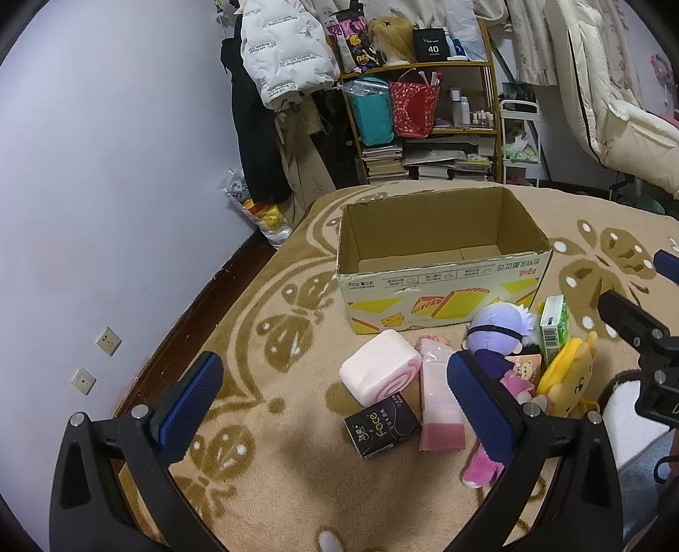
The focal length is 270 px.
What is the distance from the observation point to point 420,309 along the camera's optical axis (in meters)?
0.294

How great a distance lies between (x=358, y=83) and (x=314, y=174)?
1.614ft

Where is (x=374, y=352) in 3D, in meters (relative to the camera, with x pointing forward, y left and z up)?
(0.268, -0.037, -0.079)

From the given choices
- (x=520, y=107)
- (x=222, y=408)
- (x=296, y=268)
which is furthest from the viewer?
(x=520, y=107)

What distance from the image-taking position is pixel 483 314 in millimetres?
265

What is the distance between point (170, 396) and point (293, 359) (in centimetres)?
28.1

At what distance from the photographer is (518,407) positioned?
6.2 centimetres

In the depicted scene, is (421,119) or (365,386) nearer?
(365,386)

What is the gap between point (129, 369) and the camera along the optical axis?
2.602 ft

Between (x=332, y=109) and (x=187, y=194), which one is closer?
(x=187, y=194)

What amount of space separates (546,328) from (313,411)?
0.884 ft

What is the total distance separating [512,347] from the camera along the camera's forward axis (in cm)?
23.3

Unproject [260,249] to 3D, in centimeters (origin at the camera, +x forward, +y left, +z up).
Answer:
(144.5, 44.3, 14.8)

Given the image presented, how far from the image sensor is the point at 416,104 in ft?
2.935

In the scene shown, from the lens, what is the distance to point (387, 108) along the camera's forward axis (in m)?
0.959

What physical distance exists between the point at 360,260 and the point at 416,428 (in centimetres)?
28.0

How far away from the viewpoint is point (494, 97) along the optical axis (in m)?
0.790

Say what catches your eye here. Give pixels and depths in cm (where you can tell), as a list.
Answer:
- black tissue pack [382, 425]: 22.5 cm
- yellow dog plush [567, 379]
- pink tissue pack [437, 395]: 23.9 cm
- green tissue pack [553, 326]: 19.9 cm
- pink roll cushion [380, 371]: 24.9 cm
- purple-haired doll [498, 335]: 23.7 cm
